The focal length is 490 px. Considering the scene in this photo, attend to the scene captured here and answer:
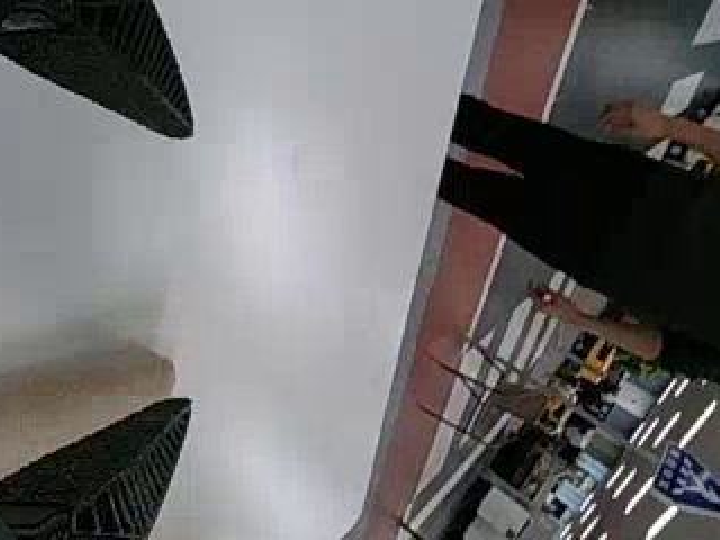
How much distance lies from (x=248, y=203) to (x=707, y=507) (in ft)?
11.382

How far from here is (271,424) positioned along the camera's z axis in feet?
1.660

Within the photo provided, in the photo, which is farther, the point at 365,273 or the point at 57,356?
the point at 365,273

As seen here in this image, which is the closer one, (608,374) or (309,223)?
(309,223)

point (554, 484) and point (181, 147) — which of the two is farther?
point (554, 484)

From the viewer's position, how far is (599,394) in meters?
7.481

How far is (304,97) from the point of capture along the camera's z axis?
329 mm

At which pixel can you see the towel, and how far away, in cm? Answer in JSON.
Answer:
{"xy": [82, 399], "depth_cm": 31.6}

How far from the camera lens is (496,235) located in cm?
316.9

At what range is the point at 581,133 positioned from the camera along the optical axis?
11.061 feet

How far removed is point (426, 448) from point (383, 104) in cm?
446.5

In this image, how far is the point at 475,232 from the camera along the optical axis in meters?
2.931

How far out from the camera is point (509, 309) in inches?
167.85

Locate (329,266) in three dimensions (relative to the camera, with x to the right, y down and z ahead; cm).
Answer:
(-2.7, -0.3, 44.8)

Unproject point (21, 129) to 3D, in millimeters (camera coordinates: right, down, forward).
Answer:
(-148, -62, 221)

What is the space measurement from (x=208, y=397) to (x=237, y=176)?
0.629 feet

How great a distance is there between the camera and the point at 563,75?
2676 mm

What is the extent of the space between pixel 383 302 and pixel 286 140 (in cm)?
27.2
